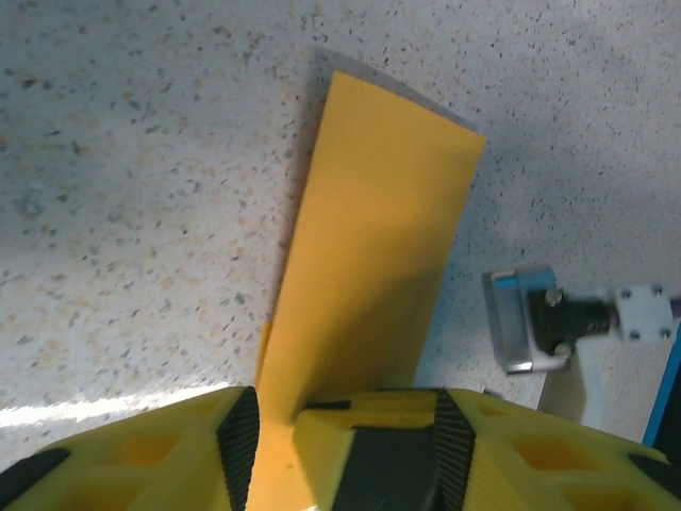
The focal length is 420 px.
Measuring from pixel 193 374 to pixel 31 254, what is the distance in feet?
0.221

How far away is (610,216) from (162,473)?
36.8 centimetres

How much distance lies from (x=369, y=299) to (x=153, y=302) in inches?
3.77

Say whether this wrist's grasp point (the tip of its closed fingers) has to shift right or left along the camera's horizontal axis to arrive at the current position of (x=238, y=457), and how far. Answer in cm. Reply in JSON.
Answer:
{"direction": "left", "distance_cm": 2.1}

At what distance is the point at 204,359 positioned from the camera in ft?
0.515

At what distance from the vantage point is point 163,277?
0.141 meters

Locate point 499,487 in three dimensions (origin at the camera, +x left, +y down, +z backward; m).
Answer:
(-0.022, 0.033, -0.058)

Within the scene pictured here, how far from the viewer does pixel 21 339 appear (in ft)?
0.399

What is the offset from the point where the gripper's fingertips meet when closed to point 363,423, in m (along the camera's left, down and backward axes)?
(-0.007, 0.030, -0.064)

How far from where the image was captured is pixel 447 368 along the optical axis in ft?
0.814

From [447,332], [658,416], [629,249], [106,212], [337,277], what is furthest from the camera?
[658,416]

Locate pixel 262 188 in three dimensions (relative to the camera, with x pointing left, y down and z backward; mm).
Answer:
(29, -25, -155)

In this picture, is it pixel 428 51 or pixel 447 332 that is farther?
pixel 447 332

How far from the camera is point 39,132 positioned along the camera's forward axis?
11.4 centimetres

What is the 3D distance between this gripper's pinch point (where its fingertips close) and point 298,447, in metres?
0.099

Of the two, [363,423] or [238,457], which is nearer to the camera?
[238,457]

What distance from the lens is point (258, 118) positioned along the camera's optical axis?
14.8 centimetres

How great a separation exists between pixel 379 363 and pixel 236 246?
0.100 m

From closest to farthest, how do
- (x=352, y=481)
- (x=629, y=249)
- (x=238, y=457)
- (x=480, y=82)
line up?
(x=238, y=457)
(x=352, y=481)
(x=480, y=82)
(x=629, y=249)

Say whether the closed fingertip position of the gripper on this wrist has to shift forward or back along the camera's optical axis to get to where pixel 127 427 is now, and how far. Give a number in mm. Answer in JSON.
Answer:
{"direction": "back", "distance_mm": 23}

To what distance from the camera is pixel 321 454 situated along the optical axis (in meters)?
0.160

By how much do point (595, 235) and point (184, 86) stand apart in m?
0.316

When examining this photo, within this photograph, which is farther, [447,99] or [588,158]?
[588,158]

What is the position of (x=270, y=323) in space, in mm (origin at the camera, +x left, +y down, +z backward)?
(28, 28, -169)

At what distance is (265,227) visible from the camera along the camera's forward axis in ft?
0.522

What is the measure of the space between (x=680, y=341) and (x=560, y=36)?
48.7 centimetres

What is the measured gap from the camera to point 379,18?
0.548 feet
